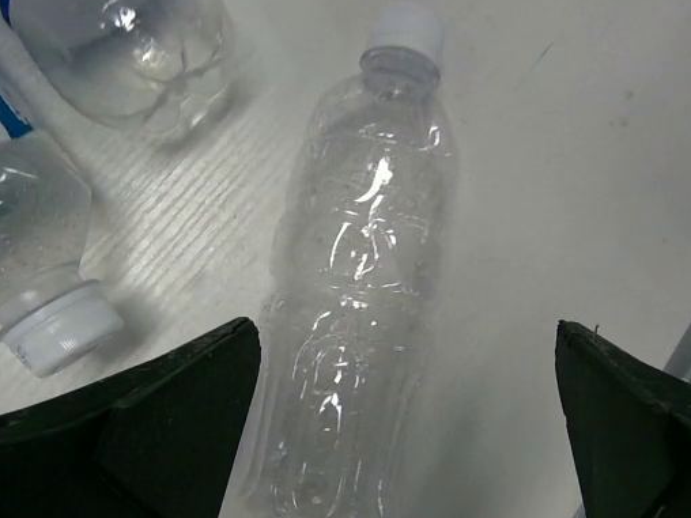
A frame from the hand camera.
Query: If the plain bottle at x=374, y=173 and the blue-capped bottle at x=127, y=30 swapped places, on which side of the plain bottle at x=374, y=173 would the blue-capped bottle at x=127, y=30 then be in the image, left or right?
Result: Right
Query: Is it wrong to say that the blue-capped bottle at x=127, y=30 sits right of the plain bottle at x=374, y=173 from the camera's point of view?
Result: Yes
